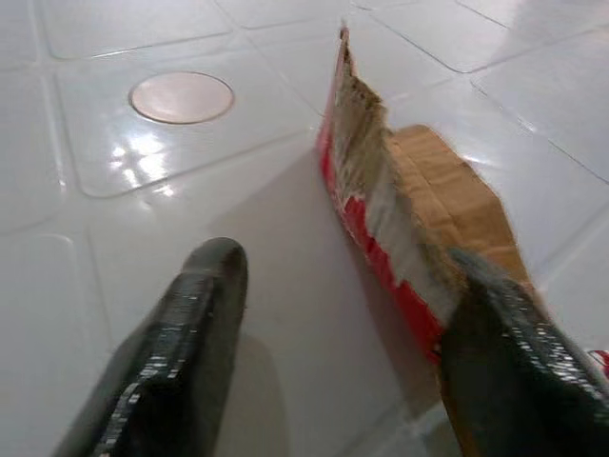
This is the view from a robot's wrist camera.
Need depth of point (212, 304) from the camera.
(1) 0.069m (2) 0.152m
(1) 0.069m
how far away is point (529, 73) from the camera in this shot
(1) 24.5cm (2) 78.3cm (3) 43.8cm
(1) 24.5cm
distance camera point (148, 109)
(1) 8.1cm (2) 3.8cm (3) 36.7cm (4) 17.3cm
(4) 17.3cm
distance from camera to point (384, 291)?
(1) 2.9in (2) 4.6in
(2) 4.6in
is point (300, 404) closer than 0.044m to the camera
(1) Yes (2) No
(2) No
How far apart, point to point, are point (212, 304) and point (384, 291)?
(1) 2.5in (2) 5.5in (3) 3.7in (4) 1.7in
(1) 2.5in
